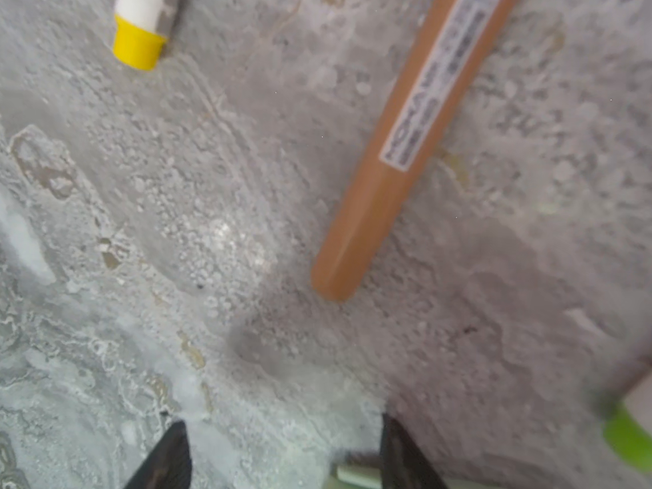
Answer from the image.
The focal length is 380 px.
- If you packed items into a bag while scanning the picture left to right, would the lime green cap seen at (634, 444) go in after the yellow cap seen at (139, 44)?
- yes
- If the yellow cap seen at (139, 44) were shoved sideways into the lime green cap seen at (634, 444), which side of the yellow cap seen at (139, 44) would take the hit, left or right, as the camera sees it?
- right
